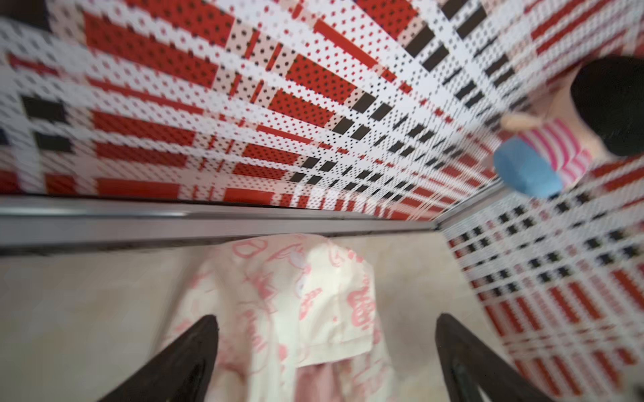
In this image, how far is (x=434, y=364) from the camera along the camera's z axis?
0.333 metres

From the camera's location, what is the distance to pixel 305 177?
1.090 feet

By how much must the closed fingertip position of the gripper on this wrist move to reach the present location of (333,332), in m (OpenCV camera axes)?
(0.008, 0.076, 0.133)

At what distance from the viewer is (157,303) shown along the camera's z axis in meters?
0.186

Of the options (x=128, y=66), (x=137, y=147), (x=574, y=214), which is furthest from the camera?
(x=574, y=214)

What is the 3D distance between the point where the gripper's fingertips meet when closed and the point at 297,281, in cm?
10.1

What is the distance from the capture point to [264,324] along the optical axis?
16.7 cm

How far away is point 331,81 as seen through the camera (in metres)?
0.204

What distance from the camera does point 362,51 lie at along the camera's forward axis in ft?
0.616

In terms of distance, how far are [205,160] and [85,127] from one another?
88 millimetres

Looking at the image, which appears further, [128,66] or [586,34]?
[586,34]

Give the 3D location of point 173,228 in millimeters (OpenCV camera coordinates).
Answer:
(-158, 29, 236)

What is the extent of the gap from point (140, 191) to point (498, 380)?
309mm

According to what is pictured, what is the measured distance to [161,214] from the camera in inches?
9.57

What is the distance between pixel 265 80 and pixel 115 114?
11.4 cm

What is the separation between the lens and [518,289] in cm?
53.9

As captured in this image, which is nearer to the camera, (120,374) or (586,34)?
(120,374)

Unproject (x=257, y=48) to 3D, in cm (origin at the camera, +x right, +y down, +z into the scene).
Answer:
(-4.9, -10.1, 16.1)

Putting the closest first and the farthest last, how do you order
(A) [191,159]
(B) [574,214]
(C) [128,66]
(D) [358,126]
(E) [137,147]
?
(C) [128,66], (E) [137,147], (A) [191,159], (D) [358,126], (B) [574,214]

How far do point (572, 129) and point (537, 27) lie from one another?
0.125 m

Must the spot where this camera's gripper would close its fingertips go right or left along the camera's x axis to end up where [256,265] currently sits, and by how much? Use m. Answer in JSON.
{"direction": "left", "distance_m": 0.060}

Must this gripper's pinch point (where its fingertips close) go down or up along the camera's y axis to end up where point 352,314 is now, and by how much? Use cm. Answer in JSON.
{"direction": "down", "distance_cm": 6.2}

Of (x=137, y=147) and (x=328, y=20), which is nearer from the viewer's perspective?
(x=328, y=20)

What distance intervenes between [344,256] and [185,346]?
0.590 ft

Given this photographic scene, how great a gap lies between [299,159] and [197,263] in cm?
15.6

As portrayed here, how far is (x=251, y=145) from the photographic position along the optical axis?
24.3 cm

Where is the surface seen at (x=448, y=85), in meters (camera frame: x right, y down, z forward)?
(0.138, -0.119, 0.254)
